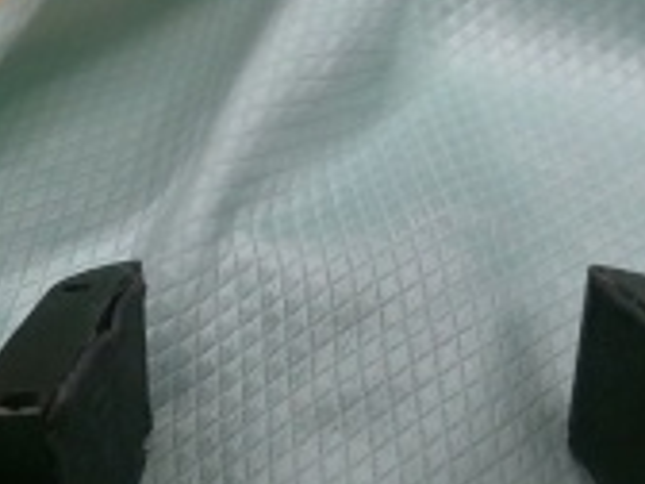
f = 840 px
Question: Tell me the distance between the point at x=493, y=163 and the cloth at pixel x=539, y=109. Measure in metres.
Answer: about 0.014 m

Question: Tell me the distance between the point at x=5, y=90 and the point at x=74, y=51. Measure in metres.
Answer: about 0.012 m

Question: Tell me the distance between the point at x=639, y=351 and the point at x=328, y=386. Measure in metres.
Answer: about 0.033 m

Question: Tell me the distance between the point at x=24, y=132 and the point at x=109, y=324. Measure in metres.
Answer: about 0.049 m

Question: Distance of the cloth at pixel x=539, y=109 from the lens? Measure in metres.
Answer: about 0.123 m

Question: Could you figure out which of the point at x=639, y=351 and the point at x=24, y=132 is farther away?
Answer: the point at x=24, y=132

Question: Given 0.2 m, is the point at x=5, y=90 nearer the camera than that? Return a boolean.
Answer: true

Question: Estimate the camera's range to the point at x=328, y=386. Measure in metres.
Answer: about 0.094 m

